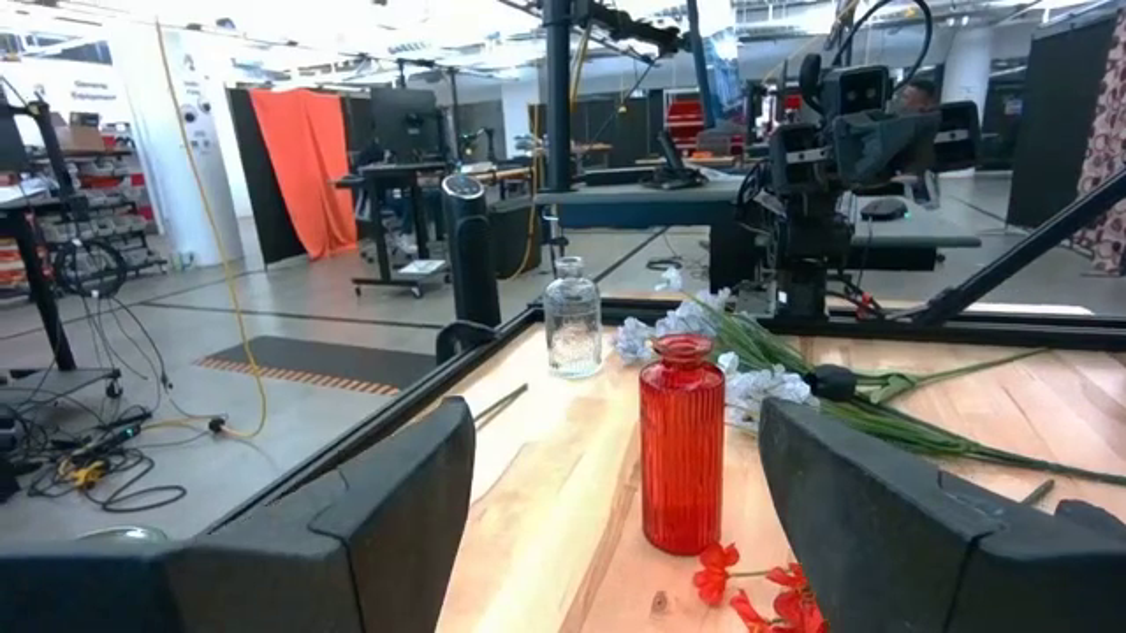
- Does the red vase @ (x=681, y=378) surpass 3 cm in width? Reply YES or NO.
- YES
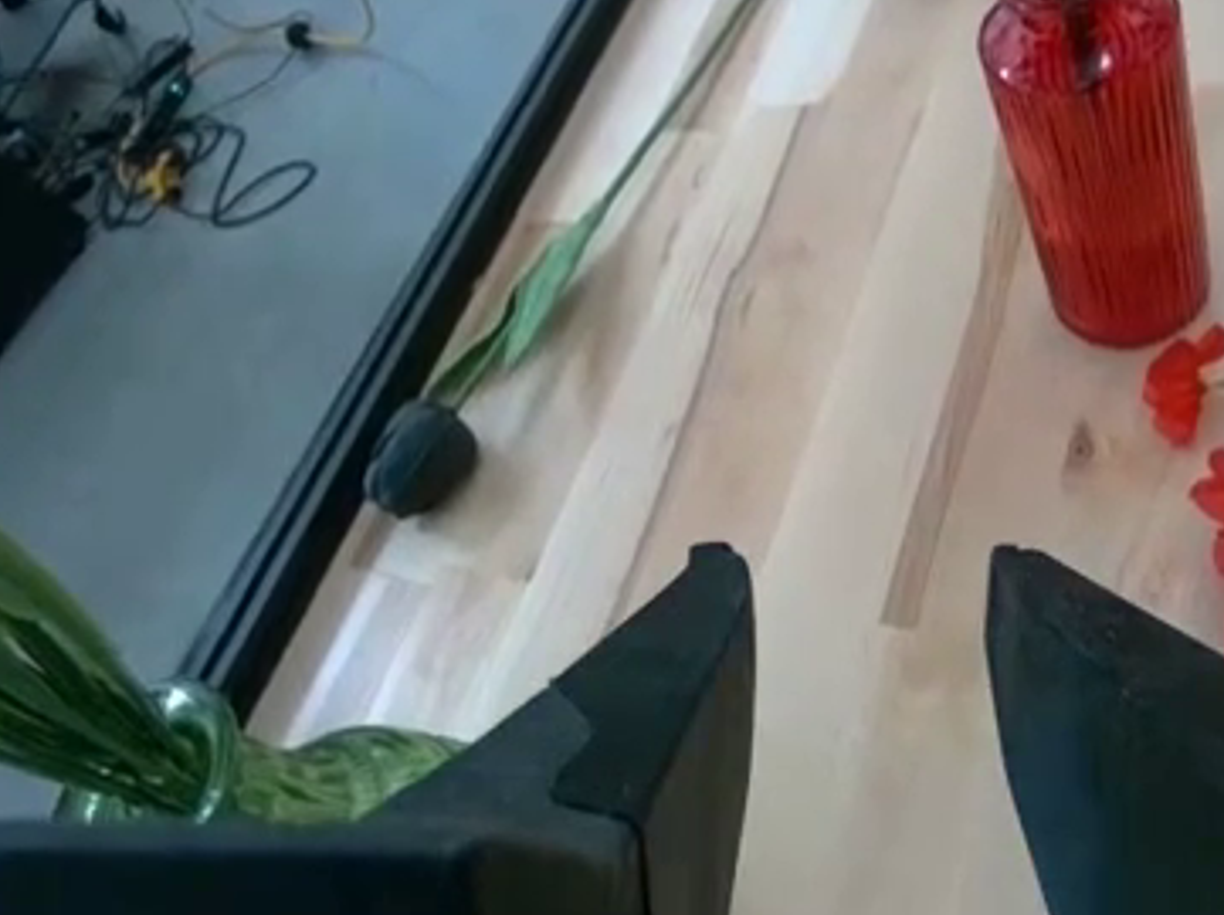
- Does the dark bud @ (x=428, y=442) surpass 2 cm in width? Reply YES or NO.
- YES
